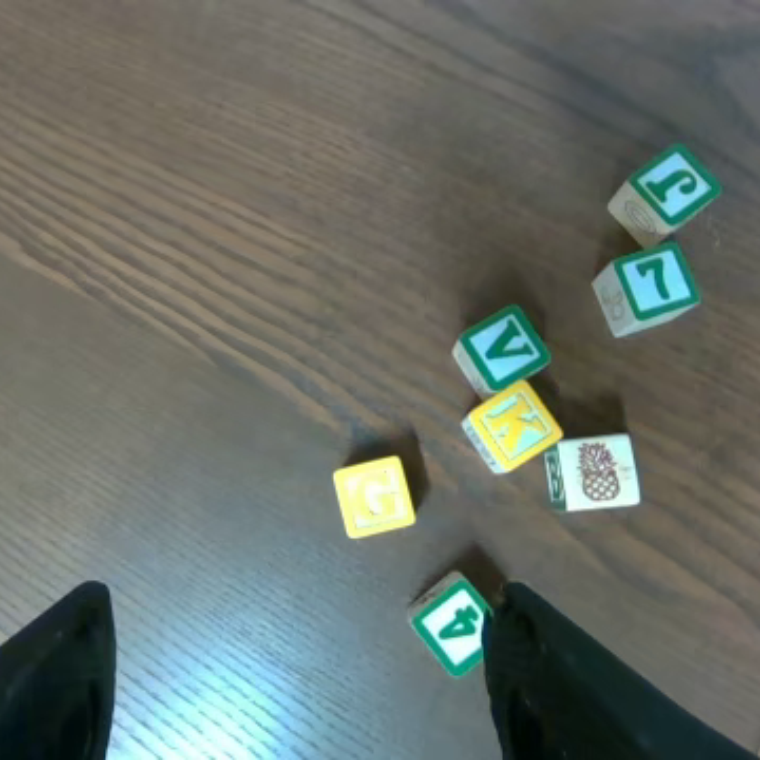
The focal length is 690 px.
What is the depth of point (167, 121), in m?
0.37
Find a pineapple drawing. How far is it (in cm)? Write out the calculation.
Pixel: (600, 484)
Opposite edges: (592, 445), (604, 498)
Size in the image = sqrt((604 - 592)^2 + (498 - 445)^2) = 54 px
True size ≈ 2.3 cm
Depth = focal length * true size / size in the image = 690 * 2.3 / 54 = 29.4 cm
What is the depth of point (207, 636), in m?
0.33
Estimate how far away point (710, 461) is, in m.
0.31
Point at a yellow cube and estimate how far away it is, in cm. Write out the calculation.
Pixel: (511, 429)
Opposite edges: (477, 450), (544, 406)
Size in the image = sqrt((544 - 477)^2 + (450 - 406)^2) = 80 px
True size ≈ 3.4 cm
Depth = focal length * true size / size in the image = 690 * 3.4 / 80 = 29.3 cm
